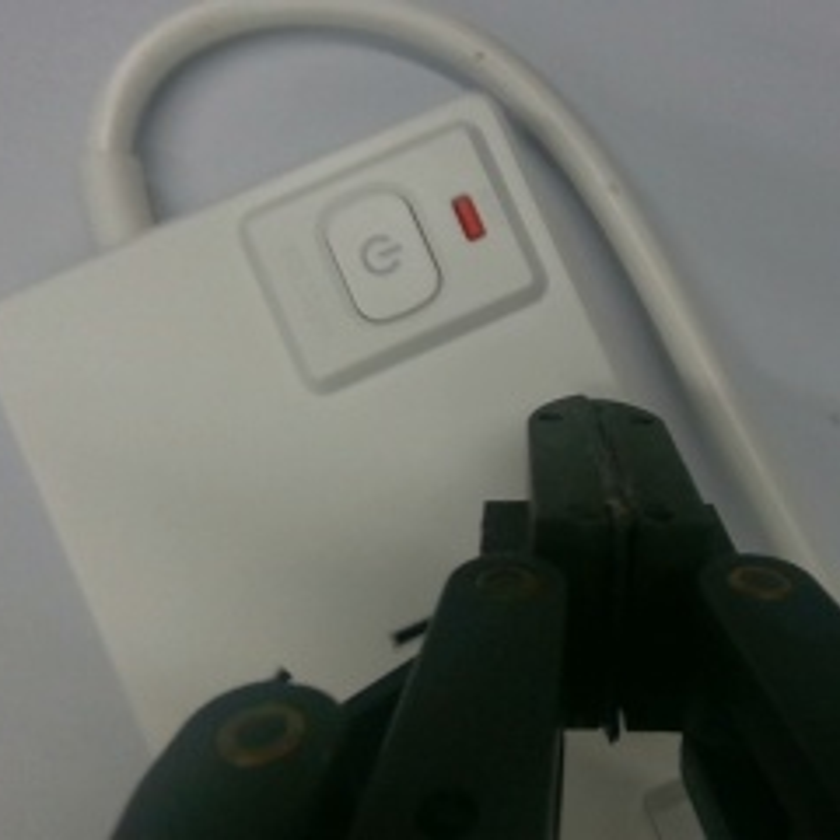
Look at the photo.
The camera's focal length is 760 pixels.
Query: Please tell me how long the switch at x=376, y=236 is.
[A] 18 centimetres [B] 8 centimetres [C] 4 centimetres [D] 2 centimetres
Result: [D] 2 centimetres
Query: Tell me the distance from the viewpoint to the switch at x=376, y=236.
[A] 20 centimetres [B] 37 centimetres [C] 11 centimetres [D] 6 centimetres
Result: [C] 11 centimetres
